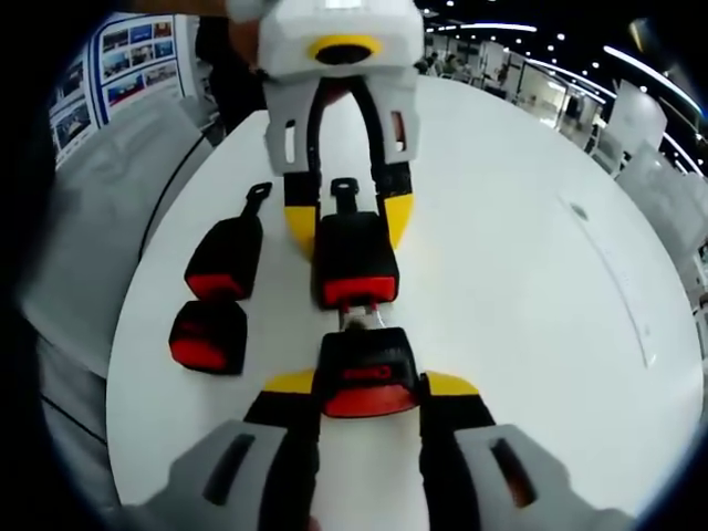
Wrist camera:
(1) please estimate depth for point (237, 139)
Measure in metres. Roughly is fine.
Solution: I'd say 0.37 m.
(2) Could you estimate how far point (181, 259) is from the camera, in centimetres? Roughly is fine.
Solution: 18 cm, roughly.
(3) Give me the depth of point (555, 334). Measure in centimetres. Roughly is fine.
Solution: Roughly 14 cm from the viewpoint.
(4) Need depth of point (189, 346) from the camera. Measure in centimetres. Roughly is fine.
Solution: Looks like 11 cm.
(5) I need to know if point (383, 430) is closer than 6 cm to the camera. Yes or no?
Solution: No.
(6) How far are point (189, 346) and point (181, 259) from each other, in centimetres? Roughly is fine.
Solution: They're about 12 cm apart.
